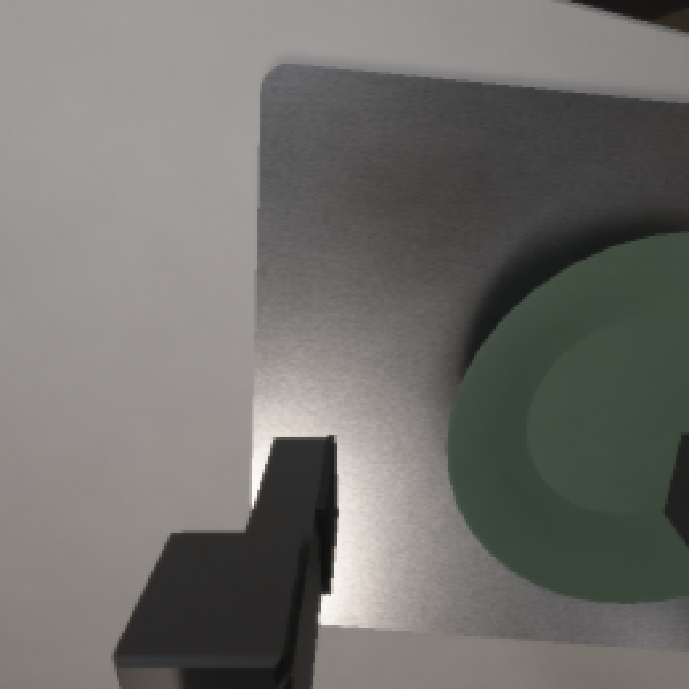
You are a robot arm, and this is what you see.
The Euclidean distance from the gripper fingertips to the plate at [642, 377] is 166mm.
